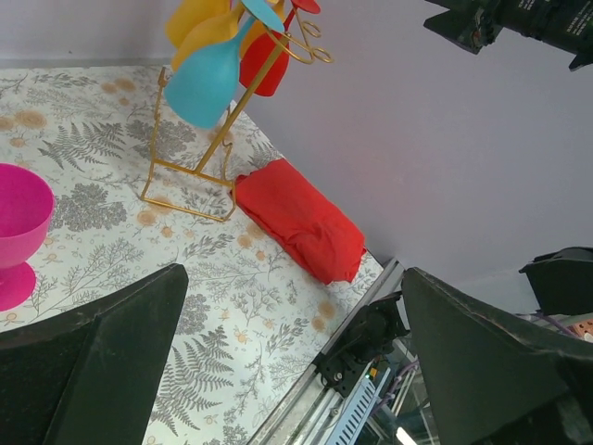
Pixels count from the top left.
The spot at 550,307 and the spot at 448,82 differ in depth, and the closer of them is the spot at 550,307.
The spot at 161,404 and the spot at 178,225 differ in depth, and the closer of them is the spot at 161,404.
The spot at 522,206 and the spot at 31,303 differ in depth, and the closer of them is the spot at 31,303.
The estimated depth of the spot at 237,380 from the camera is 20.3 inches.
